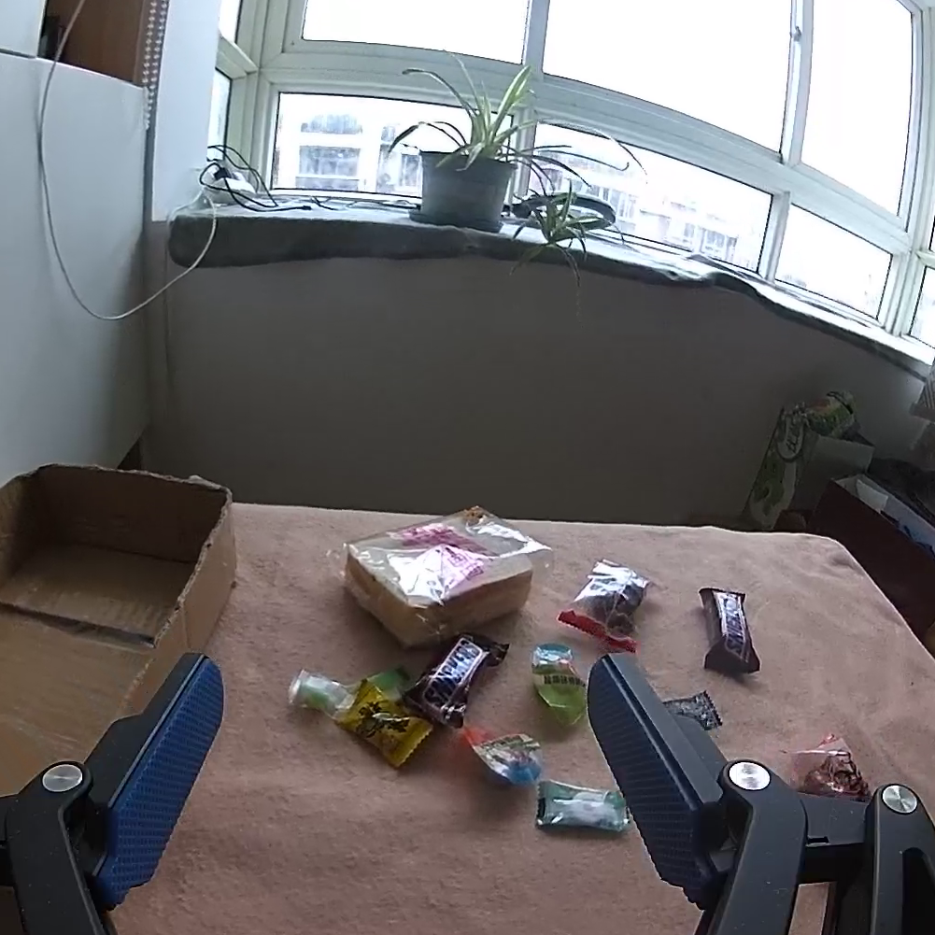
To place the bagged bread slice at the cardboard box at (50, 609), the robot would have to move it horizontally to the left in the image.
The side of the image the red-ended dark snack bag at (605, 604) must move toward to reach the cardboard box at (50, 609) is the left.
The answer for where the cardboard box at (50, 609) is vertically in the image relative to the potted plant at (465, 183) is down.
toward the potted plant, the camera-relative depth direction for the yellow packet: farther
the depth move for the red-ended dark snack bag at (605, 604) to reach the potted plant, relative to the camera, is farther
Compared with the potted plant, the cardboard box at (50, 609) sits to the left in the photo.
Horizontal move in the image needed to bring the red-ended dark snack bag at (605, 604) to the yellow packet: left.
